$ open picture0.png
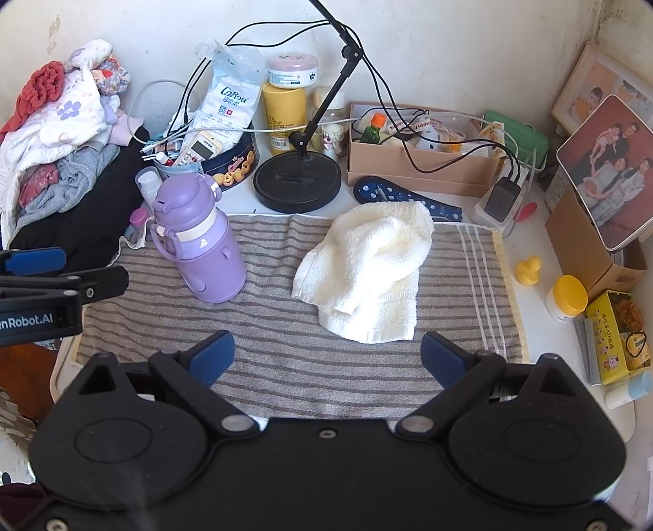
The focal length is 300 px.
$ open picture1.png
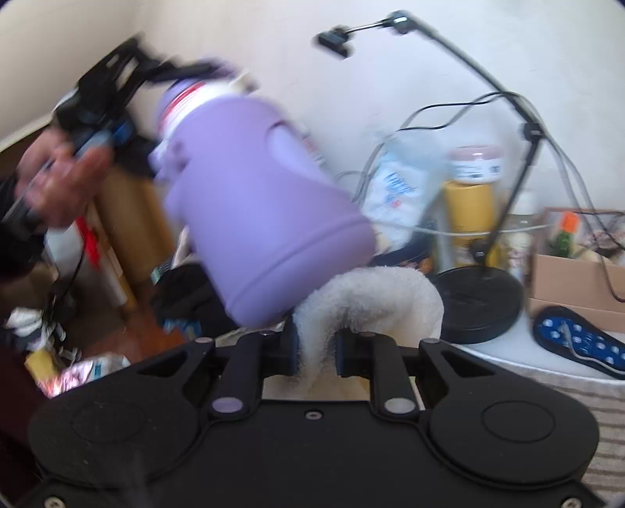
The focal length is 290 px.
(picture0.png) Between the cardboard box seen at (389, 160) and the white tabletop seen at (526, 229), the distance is 301mm.
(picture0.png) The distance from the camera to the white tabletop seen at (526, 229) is 499mm.
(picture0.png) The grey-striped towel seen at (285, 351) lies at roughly 370mm from the camera.
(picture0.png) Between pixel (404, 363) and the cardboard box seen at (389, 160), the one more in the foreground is pixel (404, 363).
